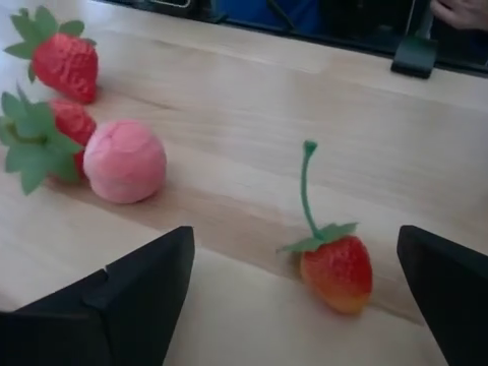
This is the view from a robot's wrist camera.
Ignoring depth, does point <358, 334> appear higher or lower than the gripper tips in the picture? Lower.
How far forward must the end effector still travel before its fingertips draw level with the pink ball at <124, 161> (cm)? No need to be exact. 2
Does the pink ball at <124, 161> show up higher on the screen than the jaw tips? Yes.
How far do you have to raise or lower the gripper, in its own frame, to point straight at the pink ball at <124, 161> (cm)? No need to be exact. up: 2
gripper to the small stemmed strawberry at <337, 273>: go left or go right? right
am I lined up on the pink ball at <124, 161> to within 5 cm No.
